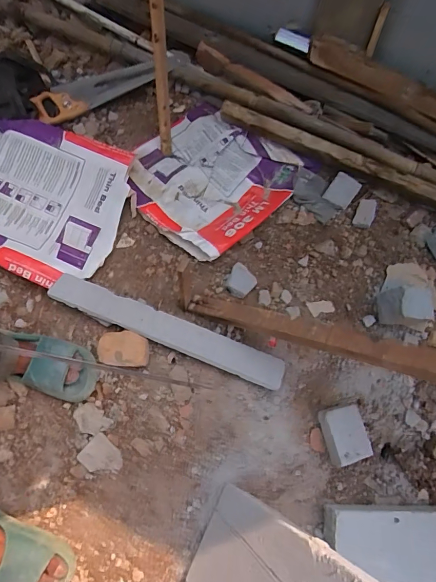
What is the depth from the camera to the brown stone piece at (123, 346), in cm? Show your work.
Opposite edges: (96, 348), (149, 348)
Real size across the line of sight ≈ 12.6 cm
Size in the image = 149 - 96 = 53 px
Focal length ≈ 380 px
Distance from the camera = focal length * real size / size in the image = 380 * 12.6 / 53 = 90.3 cm
